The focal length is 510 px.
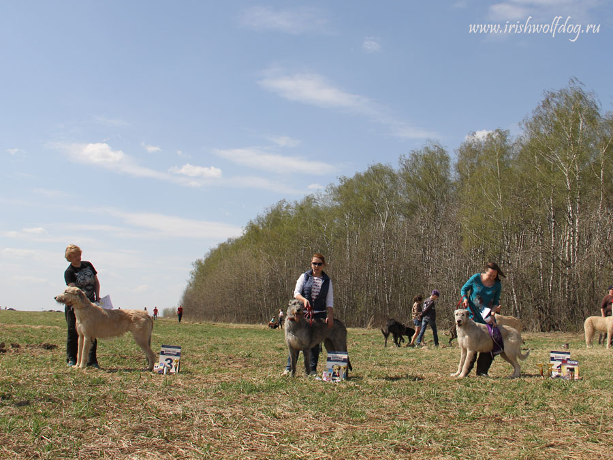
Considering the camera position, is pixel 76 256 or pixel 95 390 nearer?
pixel 95 390

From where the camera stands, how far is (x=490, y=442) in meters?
3.98

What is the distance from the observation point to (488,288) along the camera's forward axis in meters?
7.64

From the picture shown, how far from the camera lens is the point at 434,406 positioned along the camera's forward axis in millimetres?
5117

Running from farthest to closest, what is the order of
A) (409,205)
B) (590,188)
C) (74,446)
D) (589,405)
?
(409,205)
(590,188)
(589,405)
(74,446)

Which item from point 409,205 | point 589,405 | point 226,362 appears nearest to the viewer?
point 589,405

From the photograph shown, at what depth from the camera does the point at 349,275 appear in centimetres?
3691

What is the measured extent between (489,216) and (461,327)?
20483mm

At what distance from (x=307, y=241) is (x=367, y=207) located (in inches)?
251

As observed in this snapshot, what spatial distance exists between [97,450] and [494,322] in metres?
5.74

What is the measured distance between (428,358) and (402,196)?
26619 mm

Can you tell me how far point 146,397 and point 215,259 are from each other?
6117 centimetres

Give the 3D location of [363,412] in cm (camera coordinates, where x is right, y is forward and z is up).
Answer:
(53, 482, -171)

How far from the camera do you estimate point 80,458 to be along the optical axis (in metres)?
3.57

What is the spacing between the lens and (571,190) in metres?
22.8

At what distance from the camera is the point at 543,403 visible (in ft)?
17.0

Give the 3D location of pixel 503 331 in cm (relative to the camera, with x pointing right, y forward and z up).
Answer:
(288, 756, -149)

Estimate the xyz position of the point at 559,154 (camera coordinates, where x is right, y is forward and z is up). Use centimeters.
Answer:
(1155, 2352, 347)

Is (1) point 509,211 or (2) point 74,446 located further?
(1) point 509,211

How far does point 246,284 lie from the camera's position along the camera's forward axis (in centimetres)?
4769

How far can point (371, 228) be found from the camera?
36500mm

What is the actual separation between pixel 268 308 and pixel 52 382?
39.4 metres

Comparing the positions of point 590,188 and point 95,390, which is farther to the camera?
point 590,188
